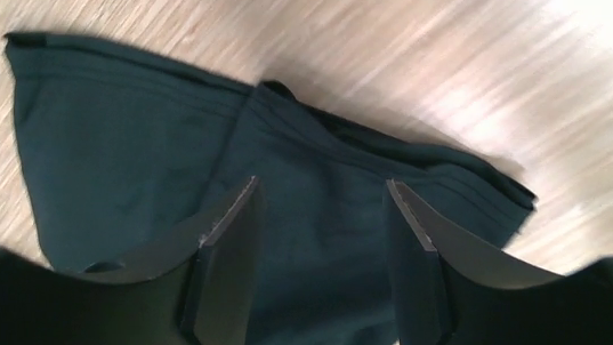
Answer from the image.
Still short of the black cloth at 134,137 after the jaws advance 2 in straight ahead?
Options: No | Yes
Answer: Yes
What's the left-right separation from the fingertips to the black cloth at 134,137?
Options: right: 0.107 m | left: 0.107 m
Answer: left: 0.107 m
